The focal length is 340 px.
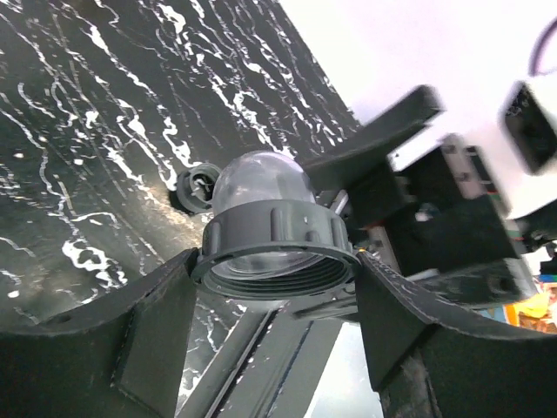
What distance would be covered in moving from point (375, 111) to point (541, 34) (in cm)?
31.1

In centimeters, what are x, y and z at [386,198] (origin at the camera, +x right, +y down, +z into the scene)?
(7.6, -0.9, 24.1)

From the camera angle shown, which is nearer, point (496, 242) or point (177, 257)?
point (177, 257)

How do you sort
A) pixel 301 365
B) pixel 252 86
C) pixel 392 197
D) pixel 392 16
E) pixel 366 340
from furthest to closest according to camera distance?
pixel 392 16, pixel 252 86, pixel 301 365, pixel 392 197, pixel 366 340

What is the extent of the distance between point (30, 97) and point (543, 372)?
0.42 m

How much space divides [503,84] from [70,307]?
752 mm

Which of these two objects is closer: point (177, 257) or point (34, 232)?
point (177, 257)

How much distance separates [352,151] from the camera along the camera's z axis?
22.2 centimetres

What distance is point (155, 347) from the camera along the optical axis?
91 mm

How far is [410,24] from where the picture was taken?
2.028ft

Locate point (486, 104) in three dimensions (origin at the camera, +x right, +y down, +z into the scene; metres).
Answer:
(0.403, -0.209, 0.655)

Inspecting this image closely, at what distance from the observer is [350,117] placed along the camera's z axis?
717 mm

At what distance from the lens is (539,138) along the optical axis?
0.570 feet

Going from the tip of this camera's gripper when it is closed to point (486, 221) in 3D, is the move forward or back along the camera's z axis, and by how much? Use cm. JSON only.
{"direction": "forward", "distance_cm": 3.8}

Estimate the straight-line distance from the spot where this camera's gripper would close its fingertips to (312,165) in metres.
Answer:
0.09

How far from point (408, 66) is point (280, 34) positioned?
0.26 m

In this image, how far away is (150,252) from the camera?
371 millimetres

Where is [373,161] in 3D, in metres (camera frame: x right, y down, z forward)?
(0.066, -0.036, 0.239)

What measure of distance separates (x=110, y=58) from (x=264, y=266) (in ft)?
1.21

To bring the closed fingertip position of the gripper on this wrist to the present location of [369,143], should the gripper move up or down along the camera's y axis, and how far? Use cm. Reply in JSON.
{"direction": "up", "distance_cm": 6.4}

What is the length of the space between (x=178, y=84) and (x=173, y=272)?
0.40 metres

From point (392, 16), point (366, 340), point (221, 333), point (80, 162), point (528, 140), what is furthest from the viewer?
point (392, 16)

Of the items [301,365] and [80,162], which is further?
[301,365]

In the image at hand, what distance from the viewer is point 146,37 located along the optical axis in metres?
0.43

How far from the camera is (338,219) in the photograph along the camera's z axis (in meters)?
0.13

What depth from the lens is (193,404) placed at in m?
0.36

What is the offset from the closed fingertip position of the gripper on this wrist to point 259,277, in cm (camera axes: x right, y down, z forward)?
(-0.7, 1.1, 0.7)
